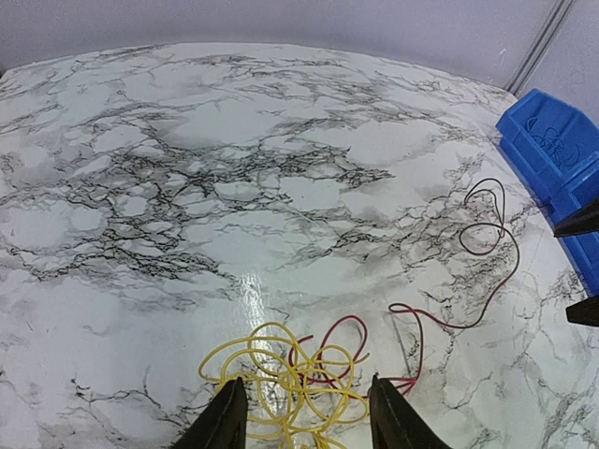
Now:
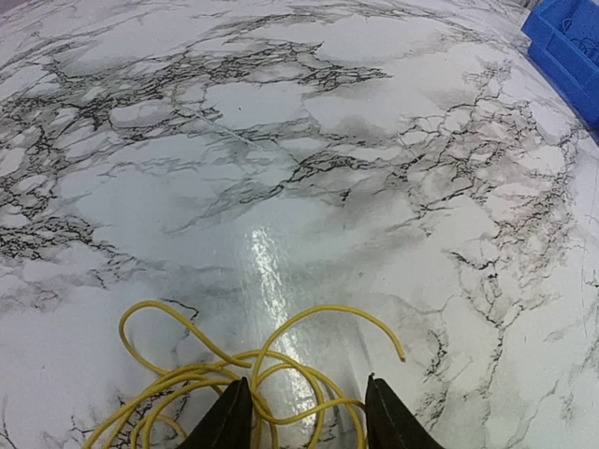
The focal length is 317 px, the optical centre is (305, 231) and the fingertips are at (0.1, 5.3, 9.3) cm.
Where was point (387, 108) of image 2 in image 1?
[391, 200]
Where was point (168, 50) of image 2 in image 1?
[247, 141]
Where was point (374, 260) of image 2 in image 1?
[381, 293]
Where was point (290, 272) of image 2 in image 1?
[337, 297]
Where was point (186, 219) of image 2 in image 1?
[278, 264]
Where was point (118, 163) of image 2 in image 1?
[228, 224]
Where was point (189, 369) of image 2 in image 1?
[284, 345]
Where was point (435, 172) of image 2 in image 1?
[417, 245]
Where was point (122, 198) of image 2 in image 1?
[235, 247]
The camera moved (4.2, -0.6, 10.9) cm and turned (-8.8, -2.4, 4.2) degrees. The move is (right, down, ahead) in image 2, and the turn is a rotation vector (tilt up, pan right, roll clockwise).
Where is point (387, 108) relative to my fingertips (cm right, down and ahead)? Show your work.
Same point in image 1: (391, 200)
Lens distortion: too large to triangulate
Depth ≈ 18.1 cm
Right of the camera ≈ 5.1 cm
Down from the camera ≈ -7.6 cm
Offset = (right, down, depth) − fingertips = (5.1, -7.6, 18.1) − (0.1, 5.3, 9.3) = (5.0, -12.9, 8.8) cm
If I closed now, would that point be between the fingertips? no
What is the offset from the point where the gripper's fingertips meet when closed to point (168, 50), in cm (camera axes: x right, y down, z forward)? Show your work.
Same point in image 1: (247, 141)
Lens distortion: too large to triangulate
Depth ≈ 18.4 cm
Right of the camera ≈ -9.6 cm
Down from the camera ≈ -12.7 cm
Offset = (right, down, depth) − fingertips = (-9.6, -12.7, 18.4) − (0.1, 5.3, 9.3) = (-9.7, -18.0, 9.1) cm
If I closed now, would that point be between the fingertips? no
